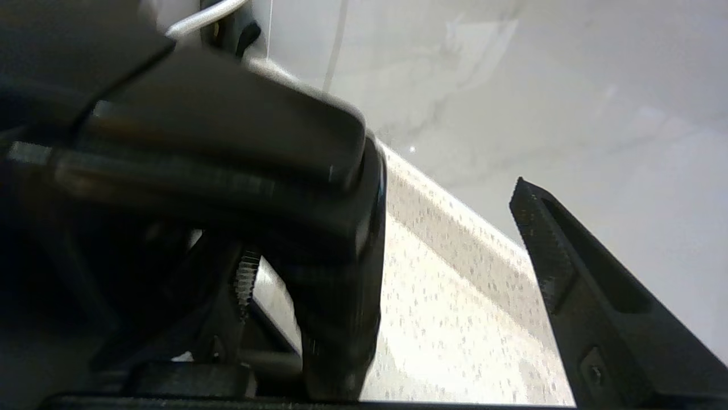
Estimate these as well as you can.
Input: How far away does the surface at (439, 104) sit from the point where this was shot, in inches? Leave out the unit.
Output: 11.1
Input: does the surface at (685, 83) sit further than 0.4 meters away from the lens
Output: No
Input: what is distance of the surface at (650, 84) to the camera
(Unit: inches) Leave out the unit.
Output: 7.6
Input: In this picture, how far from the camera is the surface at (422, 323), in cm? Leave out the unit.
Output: 26.5
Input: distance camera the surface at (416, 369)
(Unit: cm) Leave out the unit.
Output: 23.9
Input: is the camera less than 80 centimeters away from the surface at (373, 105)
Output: Yes
